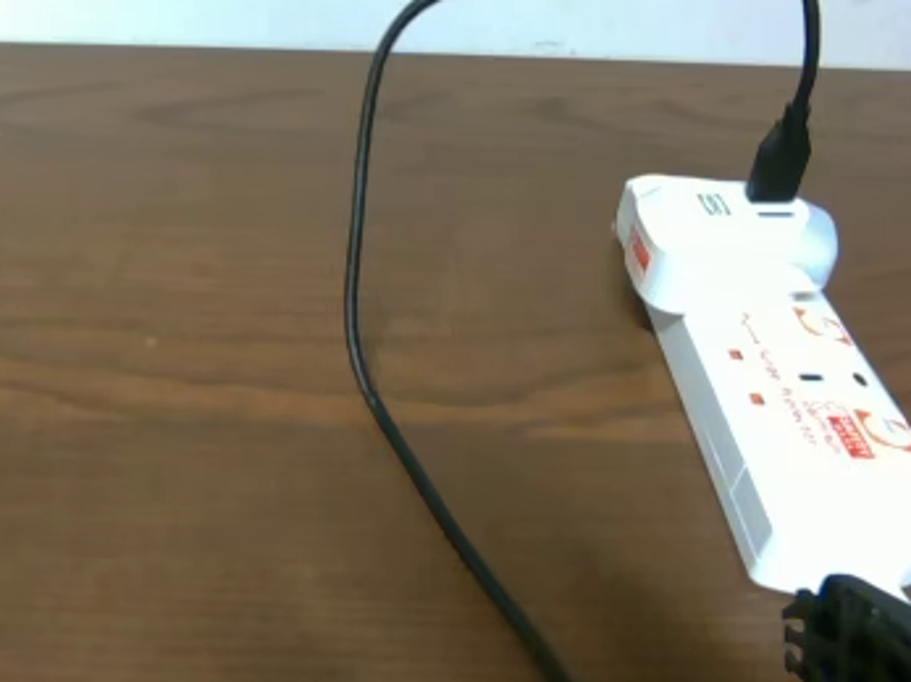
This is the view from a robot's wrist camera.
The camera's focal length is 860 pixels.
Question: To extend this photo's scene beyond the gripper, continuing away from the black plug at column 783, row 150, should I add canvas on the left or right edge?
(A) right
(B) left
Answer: B

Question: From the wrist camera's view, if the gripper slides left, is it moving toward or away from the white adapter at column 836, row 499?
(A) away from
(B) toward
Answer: A

